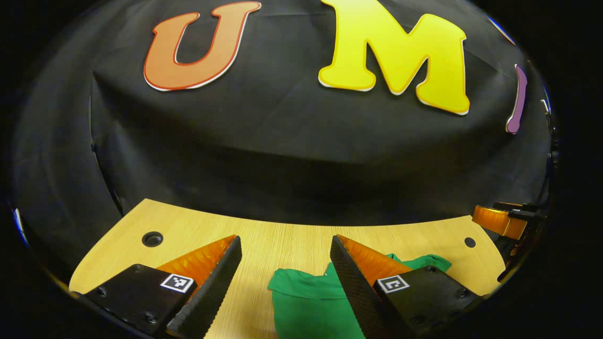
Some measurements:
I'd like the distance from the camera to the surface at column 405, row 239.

Approximately 33.0 cm.

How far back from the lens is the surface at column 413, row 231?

I'd say 36.3 cm.

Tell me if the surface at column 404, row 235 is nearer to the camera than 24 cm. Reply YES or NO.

NO.

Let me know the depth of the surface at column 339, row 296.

About 19.7 cm.

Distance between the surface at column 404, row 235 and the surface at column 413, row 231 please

Estimated: 4.7 cm.

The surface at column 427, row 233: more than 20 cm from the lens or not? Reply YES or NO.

YES.

